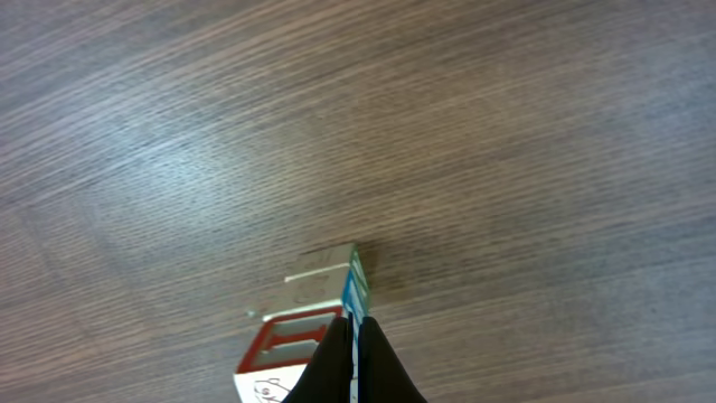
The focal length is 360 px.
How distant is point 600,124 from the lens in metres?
0.164

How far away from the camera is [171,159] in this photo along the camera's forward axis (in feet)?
0.607

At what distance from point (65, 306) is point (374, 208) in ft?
0.621

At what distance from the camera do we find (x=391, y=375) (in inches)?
2.47

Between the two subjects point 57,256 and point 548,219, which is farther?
point 57,256

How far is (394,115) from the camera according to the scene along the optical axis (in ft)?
0.561

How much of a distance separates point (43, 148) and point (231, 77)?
11.1 centimetres

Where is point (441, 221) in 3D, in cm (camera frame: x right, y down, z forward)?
(4.3, 1.0, 18.0)

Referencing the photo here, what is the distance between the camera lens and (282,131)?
6.98 inches

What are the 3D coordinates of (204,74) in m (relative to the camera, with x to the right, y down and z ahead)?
(-0.073, -0.061, 0.175)

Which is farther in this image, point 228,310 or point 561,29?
point 228,310

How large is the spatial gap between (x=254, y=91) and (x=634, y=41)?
172 millimetres

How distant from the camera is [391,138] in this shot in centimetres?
17.3

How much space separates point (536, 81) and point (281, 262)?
15.1 centimetres

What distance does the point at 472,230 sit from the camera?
18.0 cm

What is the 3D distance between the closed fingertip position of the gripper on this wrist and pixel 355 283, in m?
0.062

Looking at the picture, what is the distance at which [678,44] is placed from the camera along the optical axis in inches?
6.10

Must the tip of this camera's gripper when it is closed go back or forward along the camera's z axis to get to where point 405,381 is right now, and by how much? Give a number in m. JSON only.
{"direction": "back", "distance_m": 0.033}

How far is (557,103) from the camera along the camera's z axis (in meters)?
0.164

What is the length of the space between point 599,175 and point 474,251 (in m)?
0.067

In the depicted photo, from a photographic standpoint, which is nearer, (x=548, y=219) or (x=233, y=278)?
(x=548, y=219)

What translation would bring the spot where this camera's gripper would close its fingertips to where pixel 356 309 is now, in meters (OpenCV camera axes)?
(0.001, 0.009, 0.051)

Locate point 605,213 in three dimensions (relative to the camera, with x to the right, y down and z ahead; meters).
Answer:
(0.120, 0.006, 0.172)

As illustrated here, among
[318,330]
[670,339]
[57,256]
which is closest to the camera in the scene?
[318,330]

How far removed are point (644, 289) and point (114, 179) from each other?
276 millimetres

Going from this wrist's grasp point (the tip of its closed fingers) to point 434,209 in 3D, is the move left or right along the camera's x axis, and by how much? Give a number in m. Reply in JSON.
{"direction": "right", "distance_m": 0.040}

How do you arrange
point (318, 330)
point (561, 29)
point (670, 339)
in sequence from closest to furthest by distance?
point (318, 330) → point (561, 29) → point (670, 339)
